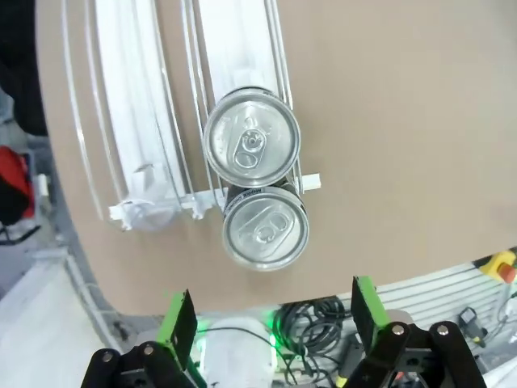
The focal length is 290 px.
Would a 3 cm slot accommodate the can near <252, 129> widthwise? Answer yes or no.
no
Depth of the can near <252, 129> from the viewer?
It's roughly 156 mm from the lens.
